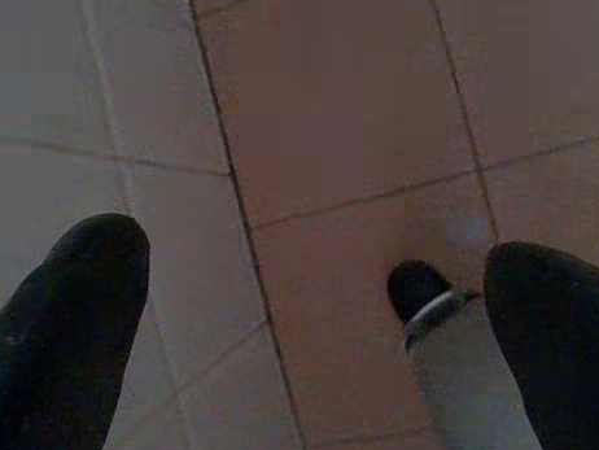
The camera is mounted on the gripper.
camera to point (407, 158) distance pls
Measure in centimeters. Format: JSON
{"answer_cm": 63.5}
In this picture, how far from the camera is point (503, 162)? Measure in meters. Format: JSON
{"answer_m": 0.617}
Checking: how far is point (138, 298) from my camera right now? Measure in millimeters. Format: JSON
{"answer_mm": 98}
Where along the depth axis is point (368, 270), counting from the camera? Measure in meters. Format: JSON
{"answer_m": 0.656}
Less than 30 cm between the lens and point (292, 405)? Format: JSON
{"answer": false}
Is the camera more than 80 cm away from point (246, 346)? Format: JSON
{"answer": false}
